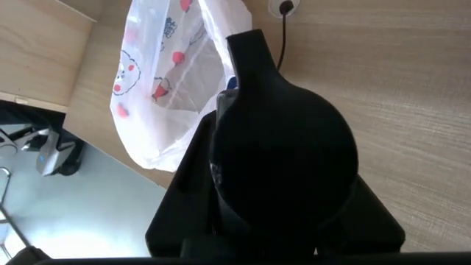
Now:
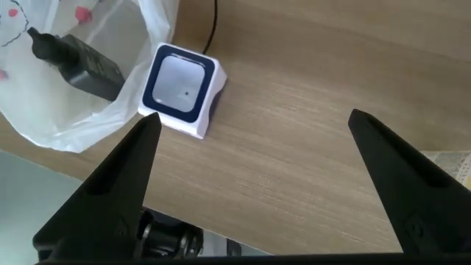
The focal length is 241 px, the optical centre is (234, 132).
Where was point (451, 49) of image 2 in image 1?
out of view
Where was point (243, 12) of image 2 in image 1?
[314, 31]
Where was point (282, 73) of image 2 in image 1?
[360, 91]
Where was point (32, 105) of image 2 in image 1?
[142, 134]
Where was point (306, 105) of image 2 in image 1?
[392, 125]
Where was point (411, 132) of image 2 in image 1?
out of view
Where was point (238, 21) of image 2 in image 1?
[308, 41]
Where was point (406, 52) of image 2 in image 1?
out of view
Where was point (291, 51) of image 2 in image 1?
[371, 65]
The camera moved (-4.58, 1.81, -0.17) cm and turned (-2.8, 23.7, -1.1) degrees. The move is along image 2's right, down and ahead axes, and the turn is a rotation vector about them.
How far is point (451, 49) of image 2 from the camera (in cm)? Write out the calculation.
Match in image 1: out of view, so can't triangulate
Depth ≈ 35.4 cm
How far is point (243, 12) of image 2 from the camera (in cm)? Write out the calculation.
Match in image 1: (314, 31)
Lens distortion: small
With the camera's turn undone = (314, 31) rotated by (2.8, -23.7, 1.1) degrees = (214, 23)
Shift in x = 214 − 243 = -29 px
Pixels from centre = 214 − 234 = -20 px
Depth = (focal length × move right − pixels from centre × move ahead) / shift = (241 × (-4.58) − (-20) × (-0.17)) / (-29) = (-1103.78 − 3.4) / (-29) = -1107.18 / (-29) = 38.2 cm
